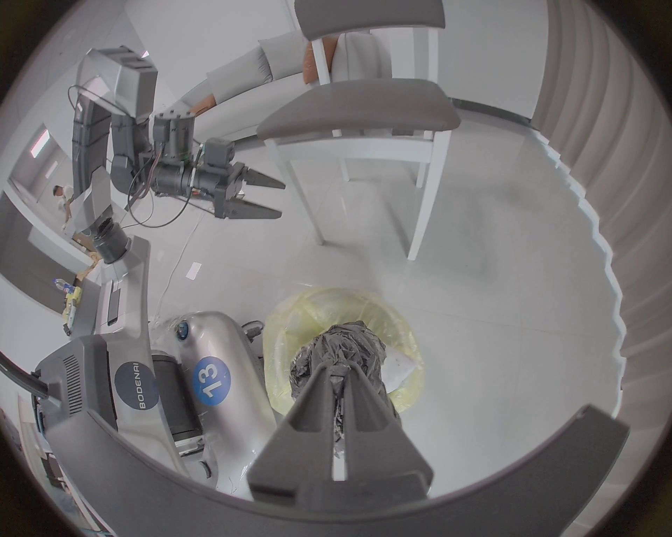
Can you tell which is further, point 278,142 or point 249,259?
point 249,259

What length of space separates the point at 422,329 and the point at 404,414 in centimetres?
21.6

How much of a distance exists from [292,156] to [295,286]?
364 mm

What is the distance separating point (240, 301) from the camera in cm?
56.8

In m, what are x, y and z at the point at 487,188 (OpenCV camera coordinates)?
(0.644, -0.344, 0.589)

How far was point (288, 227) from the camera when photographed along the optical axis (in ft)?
2.226

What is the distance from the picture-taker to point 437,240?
0.530 meters

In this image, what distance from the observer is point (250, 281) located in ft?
1.962

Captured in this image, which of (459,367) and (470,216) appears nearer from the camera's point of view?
(459,367)

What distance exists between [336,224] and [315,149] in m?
0.328

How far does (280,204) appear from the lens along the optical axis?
75.7cm

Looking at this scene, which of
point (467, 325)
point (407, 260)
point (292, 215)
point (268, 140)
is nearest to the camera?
point (268, 140)

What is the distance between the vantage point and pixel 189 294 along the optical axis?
636 millimetres

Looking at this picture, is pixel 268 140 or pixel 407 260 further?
pixel 407 260

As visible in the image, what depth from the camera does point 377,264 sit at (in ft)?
1.751

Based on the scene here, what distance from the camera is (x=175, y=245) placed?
32.17 inches

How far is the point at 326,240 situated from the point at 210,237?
1.955 feet

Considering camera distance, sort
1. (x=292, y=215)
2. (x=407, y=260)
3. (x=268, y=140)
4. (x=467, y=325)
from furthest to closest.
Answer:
1. (x=292, y=215)
2. (x=407, y=260)
3. (x=467, y=325)
4. (x=268, y=140)

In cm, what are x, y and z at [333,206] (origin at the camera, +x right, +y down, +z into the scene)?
(-0.9, -24.9, 68.3)

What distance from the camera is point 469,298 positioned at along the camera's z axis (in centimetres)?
42.9

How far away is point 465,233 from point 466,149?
63.4 cm

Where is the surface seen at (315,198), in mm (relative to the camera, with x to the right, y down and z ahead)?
(-86, -298, 725)

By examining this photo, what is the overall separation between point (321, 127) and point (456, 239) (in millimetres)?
509
